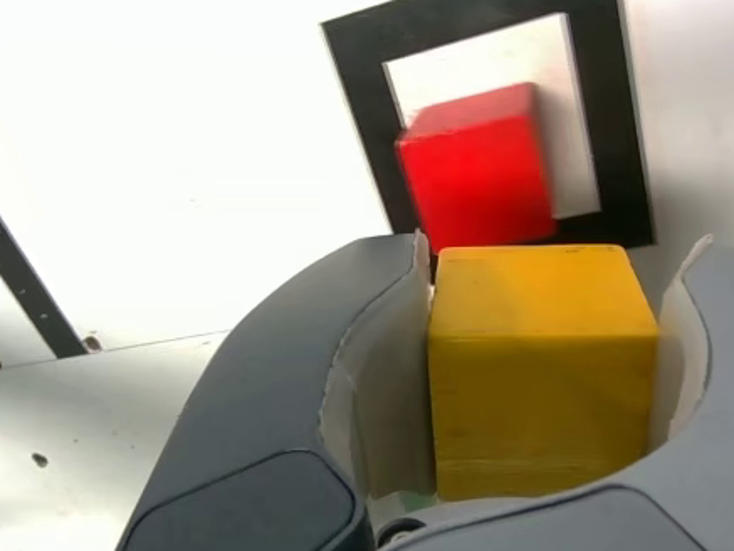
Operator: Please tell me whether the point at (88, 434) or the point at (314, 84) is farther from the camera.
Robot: point at (88, 434)
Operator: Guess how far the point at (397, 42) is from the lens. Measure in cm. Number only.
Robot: 22.5
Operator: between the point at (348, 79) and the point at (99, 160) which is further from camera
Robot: point at (99, 160)
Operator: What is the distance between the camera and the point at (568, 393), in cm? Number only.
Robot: 11.0
